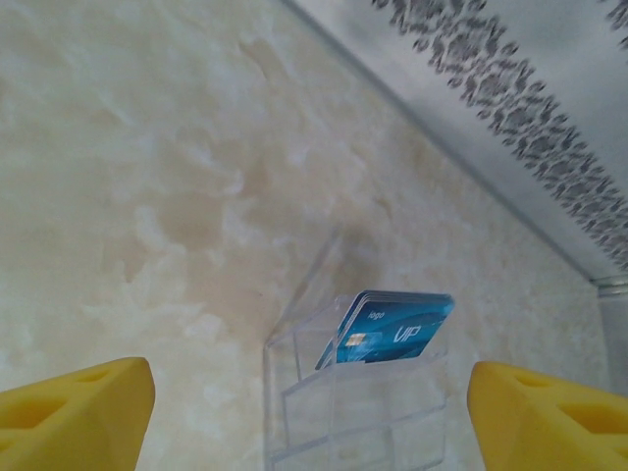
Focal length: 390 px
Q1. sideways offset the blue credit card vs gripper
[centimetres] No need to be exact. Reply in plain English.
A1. Estimate: 4 cm to the right.

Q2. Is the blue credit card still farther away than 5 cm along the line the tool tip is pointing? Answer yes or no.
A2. yes

